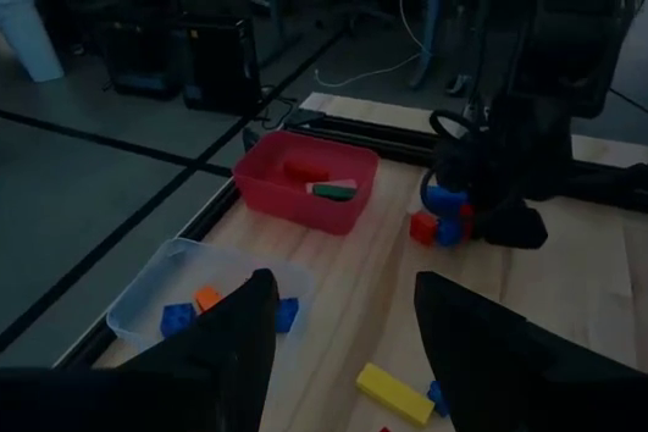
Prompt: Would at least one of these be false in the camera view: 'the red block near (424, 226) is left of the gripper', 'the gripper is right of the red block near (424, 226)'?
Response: yes

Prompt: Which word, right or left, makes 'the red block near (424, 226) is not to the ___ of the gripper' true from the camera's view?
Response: left

